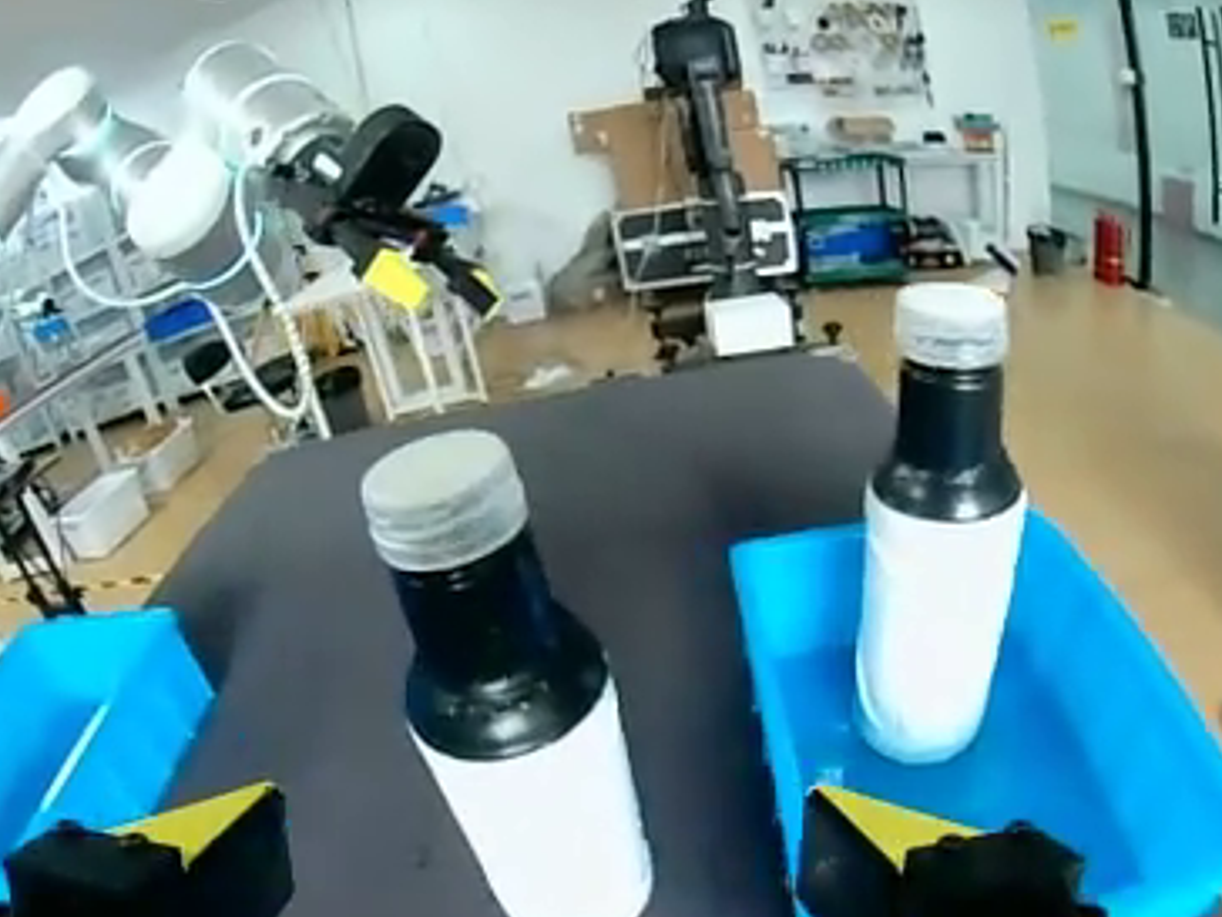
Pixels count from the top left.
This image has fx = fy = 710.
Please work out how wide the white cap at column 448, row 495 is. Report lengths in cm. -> 3.8 cm.
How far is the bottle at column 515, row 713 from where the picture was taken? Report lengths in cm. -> 18.7 cm.
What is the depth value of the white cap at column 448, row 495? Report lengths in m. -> 0.162 m.
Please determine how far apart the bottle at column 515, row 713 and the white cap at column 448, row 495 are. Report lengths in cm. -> 6.3 cm.
